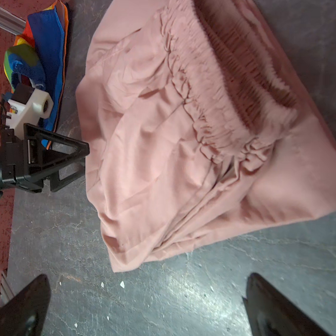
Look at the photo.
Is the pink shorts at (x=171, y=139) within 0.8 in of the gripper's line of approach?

No

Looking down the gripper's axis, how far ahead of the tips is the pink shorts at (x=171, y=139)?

Something like 0.131 m.

